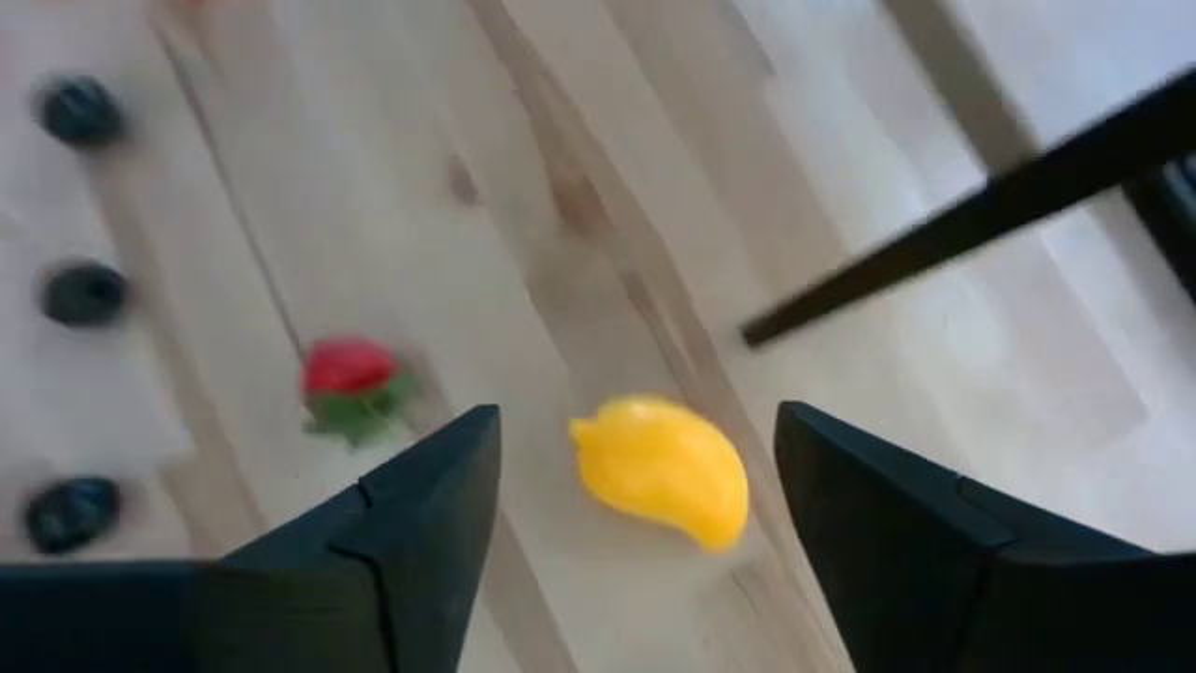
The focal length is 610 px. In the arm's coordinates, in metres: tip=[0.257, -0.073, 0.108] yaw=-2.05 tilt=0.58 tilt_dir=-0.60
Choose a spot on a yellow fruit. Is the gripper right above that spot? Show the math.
Yellow fruit: pixel (658, 466)
Spot straight below the gripper: (604, 450)
Gap right in the picture ~ 0.018 m
Gap up in the picture ~ -0.004 m
Picture right, in the arm's axes = (cos(yaw), sin(yaw)) = (cos(-2.05), sin(-2.05)) = (-0.461, -0.887)
Picture up, in the arm's axes = (-sin(yaw), cos(yaw)) = (0.887, -0.461)
Move = gap right * picture right + gap up * picture up = 0.018 * (-0.461, -0.887) + (-0.004) * (0.887, -0.461) = (-0.012, -0.014) m
New position = tip + move = (0.257, -0.073) + (-0.012, -0.014) = (0.245, -0.087) m
Distance to move = sqrt((-0.012)**2 + (-0.014)**2) = 0.018 m
Lined up (within 0.02 m)? 0.018 < 0.02, so yes
